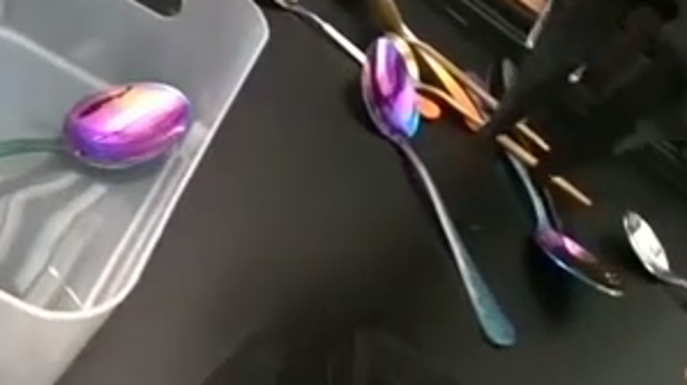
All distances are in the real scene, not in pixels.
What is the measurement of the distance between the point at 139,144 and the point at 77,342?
133mm

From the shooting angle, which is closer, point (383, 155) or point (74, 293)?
point (74, 293)

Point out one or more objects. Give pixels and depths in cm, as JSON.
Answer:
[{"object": "purple-bowled spoon", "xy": [77, 132], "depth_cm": 31.3}]

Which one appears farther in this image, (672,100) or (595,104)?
(595,104)

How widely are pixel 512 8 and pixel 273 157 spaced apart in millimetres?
331

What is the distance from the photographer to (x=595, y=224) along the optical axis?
0.525 meters

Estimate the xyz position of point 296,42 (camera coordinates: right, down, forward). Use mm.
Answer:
(-32, -95, 483)

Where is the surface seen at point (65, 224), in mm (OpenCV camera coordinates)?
(-118, 14, 305)

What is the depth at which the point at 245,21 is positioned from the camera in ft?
1.067

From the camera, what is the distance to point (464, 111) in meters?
0.520

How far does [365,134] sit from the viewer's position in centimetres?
45.8

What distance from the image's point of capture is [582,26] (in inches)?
12.41

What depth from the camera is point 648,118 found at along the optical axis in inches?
12.91

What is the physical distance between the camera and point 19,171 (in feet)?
1.015

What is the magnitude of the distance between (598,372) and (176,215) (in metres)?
0.251

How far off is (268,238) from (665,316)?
0.919 ft

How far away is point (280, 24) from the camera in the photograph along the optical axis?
487 millimetres

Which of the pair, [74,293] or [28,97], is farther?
[28,97]
